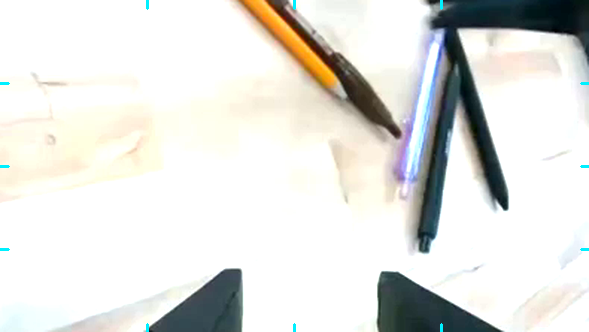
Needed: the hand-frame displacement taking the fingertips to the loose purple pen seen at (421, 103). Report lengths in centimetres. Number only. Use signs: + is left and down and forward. (-8.6, -1.2, 21.1)
